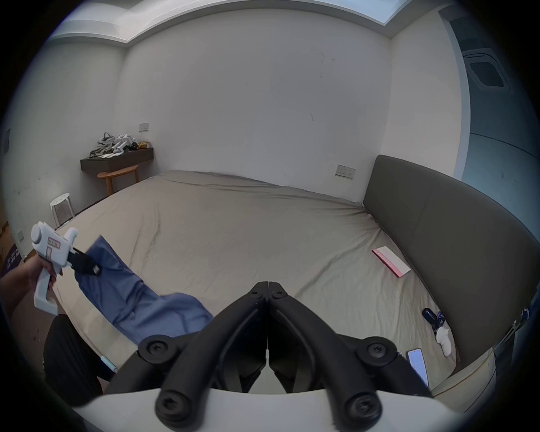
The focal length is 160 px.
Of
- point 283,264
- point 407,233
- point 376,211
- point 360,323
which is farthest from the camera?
point 376,211

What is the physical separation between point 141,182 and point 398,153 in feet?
6.916

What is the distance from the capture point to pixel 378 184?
3.583 ft

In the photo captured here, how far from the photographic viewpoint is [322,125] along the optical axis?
1147 mm

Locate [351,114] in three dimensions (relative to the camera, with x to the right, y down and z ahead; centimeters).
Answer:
(68.8, -86.4, 105.9)

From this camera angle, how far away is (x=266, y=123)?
1195 millimetres

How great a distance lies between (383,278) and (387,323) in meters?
0.231

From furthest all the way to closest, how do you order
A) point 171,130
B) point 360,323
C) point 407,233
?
point 171,130
point 407,233
point 360,323

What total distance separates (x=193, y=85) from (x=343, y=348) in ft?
5.914

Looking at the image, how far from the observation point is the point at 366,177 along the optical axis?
128.2 cm

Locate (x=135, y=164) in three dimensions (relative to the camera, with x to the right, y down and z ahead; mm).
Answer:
(-1370, -524, 1181)

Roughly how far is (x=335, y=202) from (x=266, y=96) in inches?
41.79

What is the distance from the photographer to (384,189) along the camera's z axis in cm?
100.1

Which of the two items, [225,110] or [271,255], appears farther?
[225,110]

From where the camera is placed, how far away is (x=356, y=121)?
1.080m

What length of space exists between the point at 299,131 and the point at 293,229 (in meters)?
0.886

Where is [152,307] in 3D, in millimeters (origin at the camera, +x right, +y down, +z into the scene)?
(-305, 235, 291)

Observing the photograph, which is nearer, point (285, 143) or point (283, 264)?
point (283, 264)

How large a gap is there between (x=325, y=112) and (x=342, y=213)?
0.847m

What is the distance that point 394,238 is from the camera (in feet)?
2.650

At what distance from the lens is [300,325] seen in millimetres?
60

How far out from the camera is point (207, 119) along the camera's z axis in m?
1.214

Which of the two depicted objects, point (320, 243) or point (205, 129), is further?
point (205, 129)
